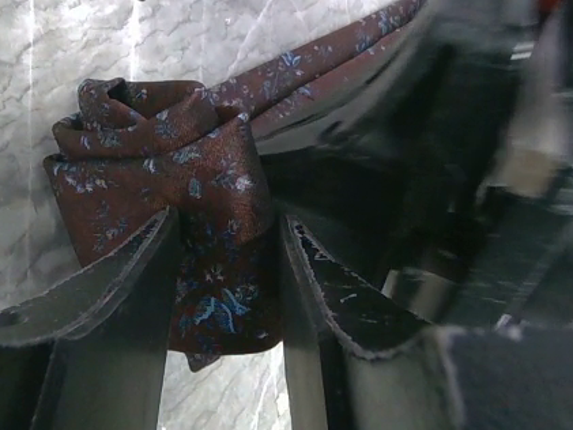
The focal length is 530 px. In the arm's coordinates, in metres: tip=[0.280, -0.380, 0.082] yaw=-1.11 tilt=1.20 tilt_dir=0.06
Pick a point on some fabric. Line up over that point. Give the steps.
Fabric: pixel (146, 147)
Where the gripper would land: (227, 224)
Gap right in the picture ≈ -0.024 m
Gap up in the picture ≈ 0.020 m
Picture right, in the arm's axes = (cos(yaw), sin(yaw)) = (cos(-1.11), sin(-1.11)) = (0.445, -0.896)
Picture up, in the arm's axes = (-sin(yaw), cos(yaw)) = (0.896, 0.445)
Move = gap right × picture right + gap up × picture up = -0.024 × (0.445, -0.896) + 0.020 × (0.896, 0.445) = (0.007, 0.030) m
Target = tip + move = (0.280, -0.380) + (0.007, 0.030) = (0.287, -0.350) m
Length of the move = √(0.007² + 0.030²) = 0.031 m
Already lined up (within 0.02 m)? 0.031 ≥ 0.02, so no
